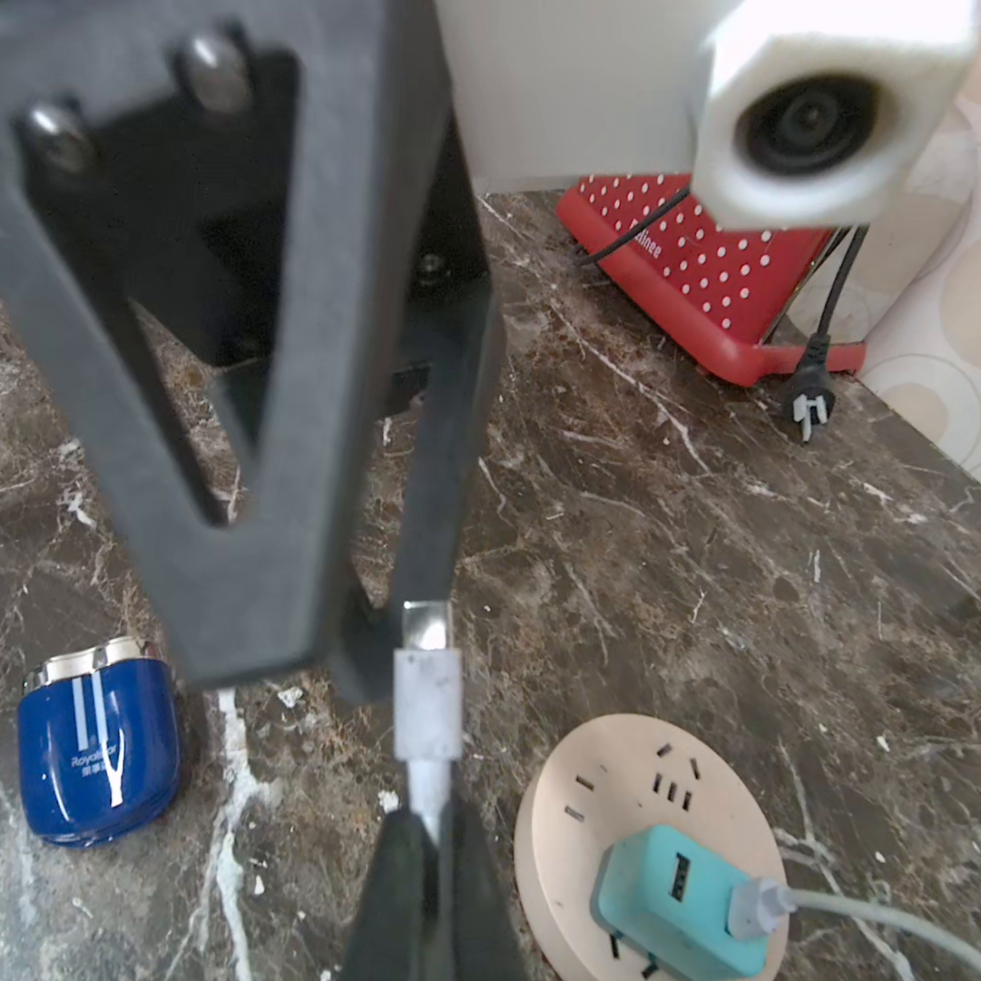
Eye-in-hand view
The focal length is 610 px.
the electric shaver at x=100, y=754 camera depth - 22.8 centimeters.
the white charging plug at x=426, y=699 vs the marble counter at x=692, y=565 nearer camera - The white charging plug.
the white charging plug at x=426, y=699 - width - 1.0 centimeters.
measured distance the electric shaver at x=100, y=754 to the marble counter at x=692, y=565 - 31.8 centimeters.
